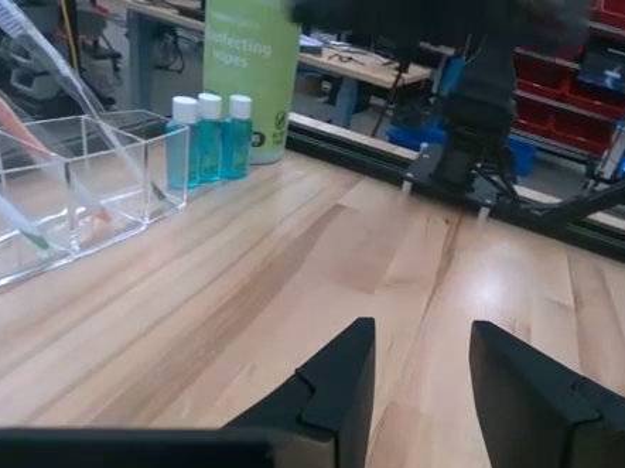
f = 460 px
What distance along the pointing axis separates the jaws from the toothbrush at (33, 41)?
The gripper's remaining advance to be level with the toothbrush at (33, 41) is 8.9 inches.

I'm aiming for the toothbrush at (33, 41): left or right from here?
To reach the toothbrush at (33, 41), the hand has to go left.

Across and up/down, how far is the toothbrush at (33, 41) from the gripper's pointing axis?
To line the gripper up with the toothbrush at (33, 41) in its own frame, it should move 9.3 inches to the left and 3.4 inches up.

